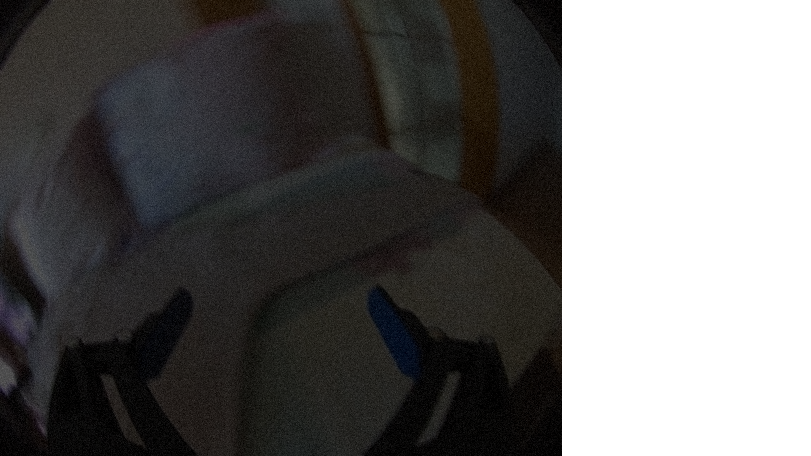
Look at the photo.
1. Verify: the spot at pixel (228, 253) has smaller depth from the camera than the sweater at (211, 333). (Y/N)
N
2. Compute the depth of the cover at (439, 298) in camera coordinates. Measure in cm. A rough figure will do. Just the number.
14
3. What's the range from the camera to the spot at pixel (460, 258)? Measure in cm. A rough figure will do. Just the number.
15
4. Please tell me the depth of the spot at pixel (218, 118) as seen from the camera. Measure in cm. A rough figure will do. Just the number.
35
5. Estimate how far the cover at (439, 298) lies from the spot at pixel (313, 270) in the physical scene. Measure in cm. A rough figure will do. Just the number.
13
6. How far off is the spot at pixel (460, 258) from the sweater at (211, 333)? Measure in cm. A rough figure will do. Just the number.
26
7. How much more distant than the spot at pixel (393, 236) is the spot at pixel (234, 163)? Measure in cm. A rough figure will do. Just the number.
19
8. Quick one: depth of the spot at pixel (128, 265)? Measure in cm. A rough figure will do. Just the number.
36
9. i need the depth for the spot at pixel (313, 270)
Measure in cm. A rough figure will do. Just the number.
22
